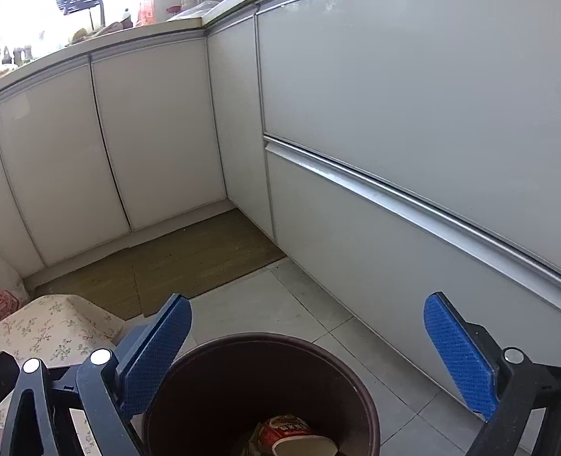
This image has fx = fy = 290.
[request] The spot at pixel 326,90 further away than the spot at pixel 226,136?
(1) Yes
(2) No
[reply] (2)
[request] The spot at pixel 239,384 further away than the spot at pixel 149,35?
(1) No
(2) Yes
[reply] (1)
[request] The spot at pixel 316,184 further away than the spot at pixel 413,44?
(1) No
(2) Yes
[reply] (2)
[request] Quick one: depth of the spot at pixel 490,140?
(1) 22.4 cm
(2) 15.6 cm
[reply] (1)
